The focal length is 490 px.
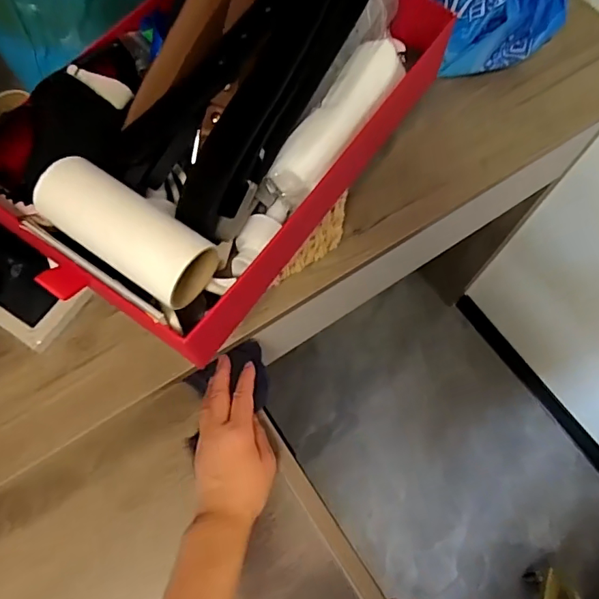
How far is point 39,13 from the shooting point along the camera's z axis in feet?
1.294

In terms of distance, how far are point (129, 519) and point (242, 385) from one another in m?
0.221

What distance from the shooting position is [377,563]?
1024 millimetres

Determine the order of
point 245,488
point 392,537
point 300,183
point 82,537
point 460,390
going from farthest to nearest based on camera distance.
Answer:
point 460,390 → point 392,537 → point 82,537 → point 245,488 → point 300,183

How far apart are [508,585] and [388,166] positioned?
949mm

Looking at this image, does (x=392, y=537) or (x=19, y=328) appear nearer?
(x=19, y=328)

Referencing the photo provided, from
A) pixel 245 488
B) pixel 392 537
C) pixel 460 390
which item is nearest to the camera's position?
pixel 245 488

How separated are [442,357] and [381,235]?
0.768 metres

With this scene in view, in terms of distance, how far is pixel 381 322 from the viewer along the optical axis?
121.0 cm

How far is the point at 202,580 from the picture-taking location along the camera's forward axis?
342 millimetres

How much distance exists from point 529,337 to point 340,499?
21.37 inches

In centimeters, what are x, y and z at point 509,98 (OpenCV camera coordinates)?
(24.2, -23.1, 56.2)

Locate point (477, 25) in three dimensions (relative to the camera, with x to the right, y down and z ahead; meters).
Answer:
(0.188, -0.289, 0.517)

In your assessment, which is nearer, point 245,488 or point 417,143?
point 245,488

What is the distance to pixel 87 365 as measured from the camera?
0.438 meters

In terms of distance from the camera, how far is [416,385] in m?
1.169

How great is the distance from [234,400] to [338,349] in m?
0.734

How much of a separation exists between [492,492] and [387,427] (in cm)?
26.2

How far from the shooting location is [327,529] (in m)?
0.443

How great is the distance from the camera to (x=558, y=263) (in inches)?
36.15

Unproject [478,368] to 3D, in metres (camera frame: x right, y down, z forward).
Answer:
(0.428, 0.165, 1.169)

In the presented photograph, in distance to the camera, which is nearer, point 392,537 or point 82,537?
point 82,537

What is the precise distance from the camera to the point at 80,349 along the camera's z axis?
439 mm
